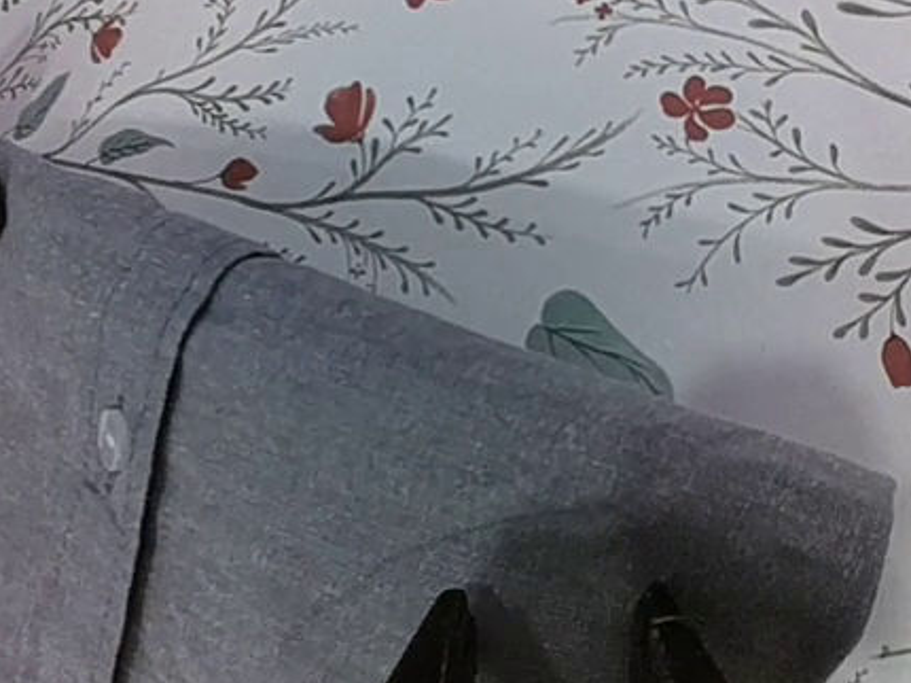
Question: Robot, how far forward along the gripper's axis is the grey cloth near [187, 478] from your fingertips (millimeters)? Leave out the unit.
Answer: 28

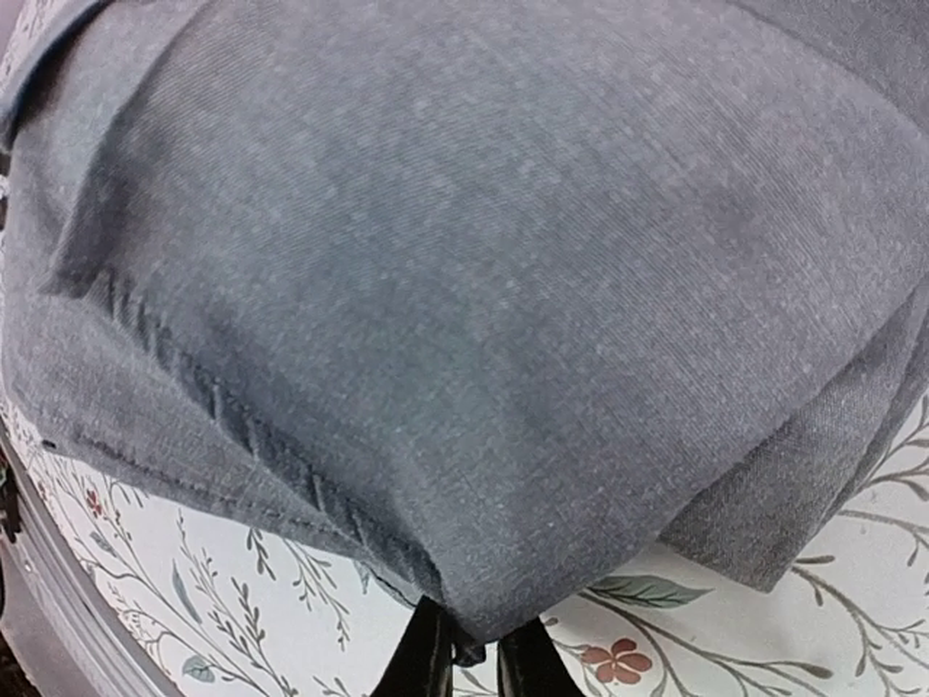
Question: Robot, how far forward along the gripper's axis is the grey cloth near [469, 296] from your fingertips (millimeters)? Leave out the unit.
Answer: 25

